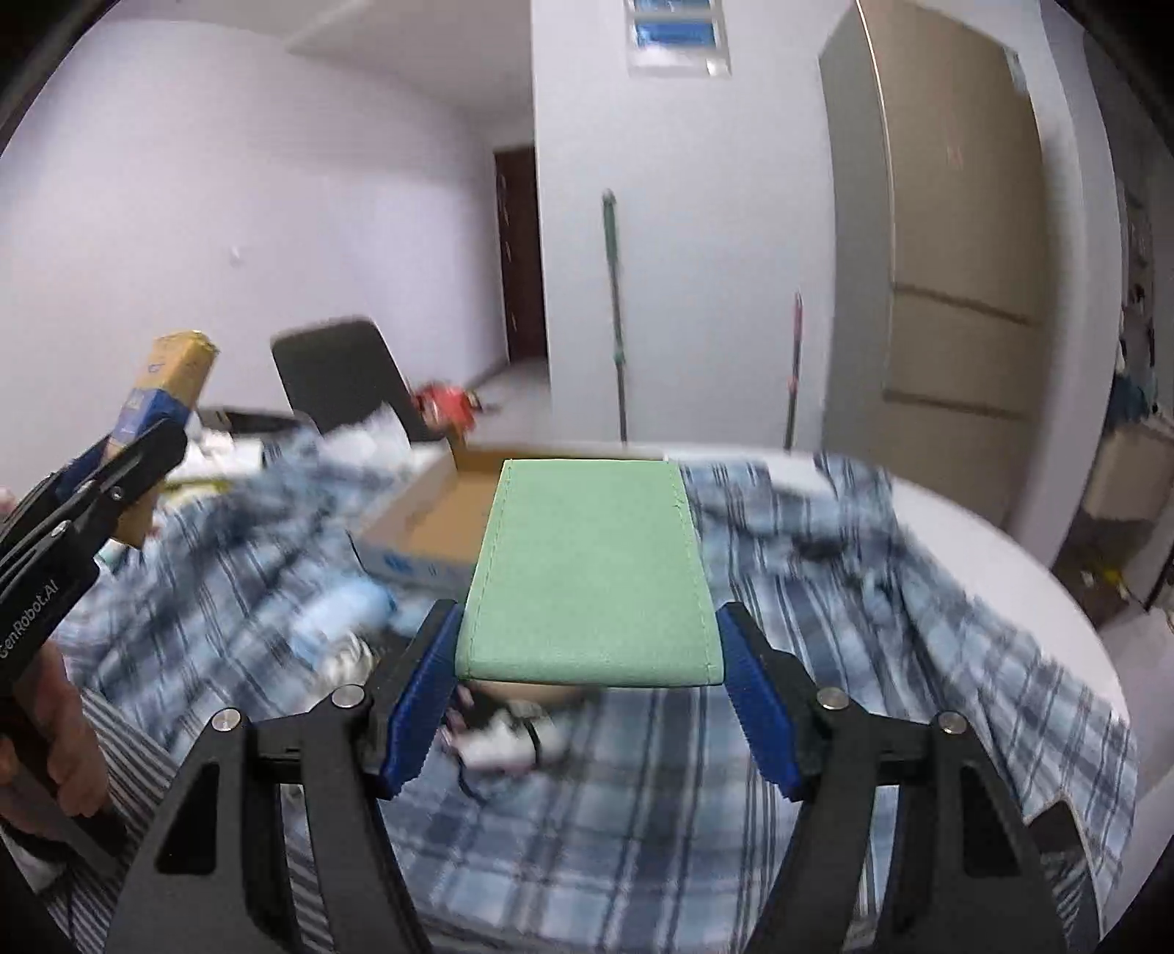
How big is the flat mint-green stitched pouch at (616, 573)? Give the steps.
Real size ≈ 6.7 cm
Edges: (476, 571), (705, 575)
Size in pixels = √((705 - 476)² + (575 - 571)²) = 229 px
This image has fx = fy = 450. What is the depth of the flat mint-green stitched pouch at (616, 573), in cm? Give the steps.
Distance from the camera = focal length · real size / size in pixels = 450 · 6.7 / 229 = 13.2 cm
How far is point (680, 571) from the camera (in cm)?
12.9
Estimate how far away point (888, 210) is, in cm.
66.6
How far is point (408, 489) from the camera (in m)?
0.411
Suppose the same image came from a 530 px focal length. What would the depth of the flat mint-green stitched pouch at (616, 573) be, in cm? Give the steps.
Distance from the camera = focal length · real size / size in pixels = 530 · 6.7 / 229 = 15.5 cm
